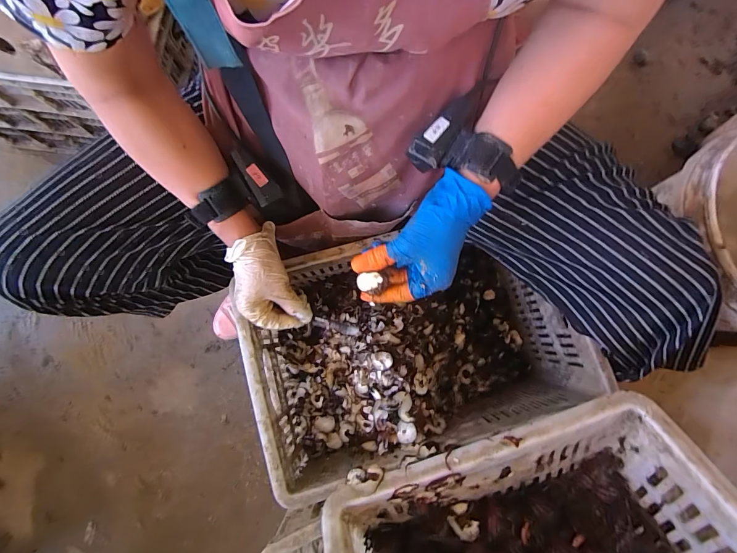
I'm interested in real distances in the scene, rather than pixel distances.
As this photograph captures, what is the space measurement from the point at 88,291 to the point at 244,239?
186mm

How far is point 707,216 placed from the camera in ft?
1.461

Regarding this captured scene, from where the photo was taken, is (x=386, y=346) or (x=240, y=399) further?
(x=240, y=399)

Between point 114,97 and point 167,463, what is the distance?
27.20 inches

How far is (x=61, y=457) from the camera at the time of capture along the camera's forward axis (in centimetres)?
71.5

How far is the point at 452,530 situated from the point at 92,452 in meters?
0.750

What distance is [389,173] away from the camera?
38.6cm

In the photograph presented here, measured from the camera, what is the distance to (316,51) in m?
0.248

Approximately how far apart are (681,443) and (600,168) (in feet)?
0.922

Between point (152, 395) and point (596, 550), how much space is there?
793mm

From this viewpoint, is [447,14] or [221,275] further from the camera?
[221,275]

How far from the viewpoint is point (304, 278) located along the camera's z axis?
55.5 centimetres

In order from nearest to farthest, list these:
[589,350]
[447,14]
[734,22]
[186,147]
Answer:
[447,14]
[186,147]
[589,350]
[734,22]

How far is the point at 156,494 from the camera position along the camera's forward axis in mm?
682

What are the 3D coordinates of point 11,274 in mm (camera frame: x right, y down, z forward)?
(-359, -2, 346)

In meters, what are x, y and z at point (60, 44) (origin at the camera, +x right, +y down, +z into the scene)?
(-0.223, -0.168, 0.250)

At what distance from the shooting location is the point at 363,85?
297 mm

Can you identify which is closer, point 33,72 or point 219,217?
point 219,217

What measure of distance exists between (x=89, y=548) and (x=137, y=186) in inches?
30.48

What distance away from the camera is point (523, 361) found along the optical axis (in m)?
0.665

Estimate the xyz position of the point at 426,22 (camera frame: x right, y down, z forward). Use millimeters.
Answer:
(36, -160, 217)

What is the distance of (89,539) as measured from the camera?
68.7 cm

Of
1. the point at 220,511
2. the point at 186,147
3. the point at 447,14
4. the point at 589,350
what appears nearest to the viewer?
the point at 447,14
